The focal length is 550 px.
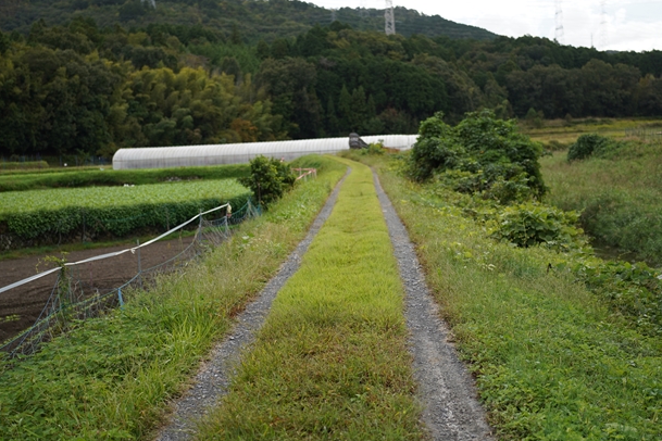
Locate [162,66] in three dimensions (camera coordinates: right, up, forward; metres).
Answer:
(-19.95, 18.22, 64.91)

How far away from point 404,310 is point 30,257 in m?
15.2

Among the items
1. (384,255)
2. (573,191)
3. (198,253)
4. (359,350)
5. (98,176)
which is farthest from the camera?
(98,176)

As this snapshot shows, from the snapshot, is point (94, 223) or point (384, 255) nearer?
point (384, 255)

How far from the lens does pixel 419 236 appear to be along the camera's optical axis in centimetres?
1172

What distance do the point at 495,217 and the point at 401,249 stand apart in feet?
17.0

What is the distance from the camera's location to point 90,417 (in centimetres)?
449

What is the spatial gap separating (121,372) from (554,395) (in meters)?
4.01

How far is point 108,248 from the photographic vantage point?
19.2m

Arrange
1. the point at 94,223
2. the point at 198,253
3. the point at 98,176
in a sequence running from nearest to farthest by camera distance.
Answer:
the point at 198,253 → the point at 94,223 → the point at 98,176

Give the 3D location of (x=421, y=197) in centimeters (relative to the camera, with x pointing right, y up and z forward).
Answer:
(303, 79, 1840)

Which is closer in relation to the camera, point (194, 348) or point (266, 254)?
point (194, 348)

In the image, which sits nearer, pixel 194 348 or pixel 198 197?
pixel 194 348

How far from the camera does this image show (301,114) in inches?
2812

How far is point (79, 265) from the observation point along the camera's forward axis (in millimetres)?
15630

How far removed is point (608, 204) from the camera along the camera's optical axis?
21.3 meters

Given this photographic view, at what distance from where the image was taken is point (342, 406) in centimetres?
460

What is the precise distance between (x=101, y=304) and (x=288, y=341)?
6250 millimetres

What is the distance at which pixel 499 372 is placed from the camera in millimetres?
5053

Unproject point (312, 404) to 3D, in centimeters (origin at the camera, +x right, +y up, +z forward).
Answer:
(-15, -153, 460)

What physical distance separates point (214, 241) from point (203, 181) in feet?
68.8

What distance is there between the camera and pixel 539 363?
5146 millimetres

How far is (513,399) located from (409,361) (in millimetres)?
1188
